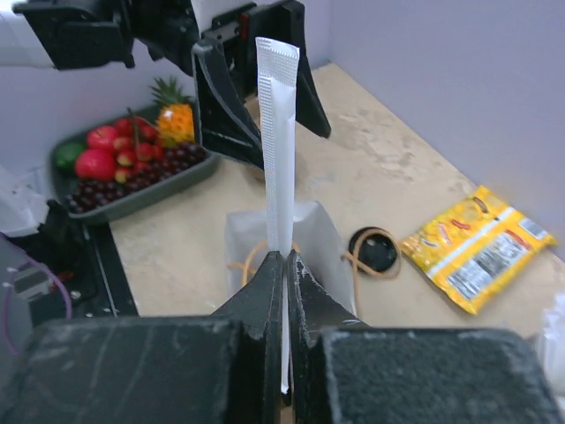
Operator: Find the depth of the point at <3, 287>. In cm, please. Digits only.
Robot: 64.2
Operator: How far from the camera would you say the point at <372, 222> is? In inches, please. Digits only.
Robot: 27.1
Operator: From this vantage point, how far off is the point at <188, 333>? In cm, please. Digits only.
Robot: 3.3
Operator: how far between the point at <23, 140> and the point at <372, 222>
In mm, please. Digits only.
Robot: 771
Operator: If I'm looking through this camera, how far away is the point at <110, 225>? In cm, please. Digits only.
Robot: 71.8
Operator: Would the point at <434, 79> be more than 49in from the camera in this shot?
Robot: no
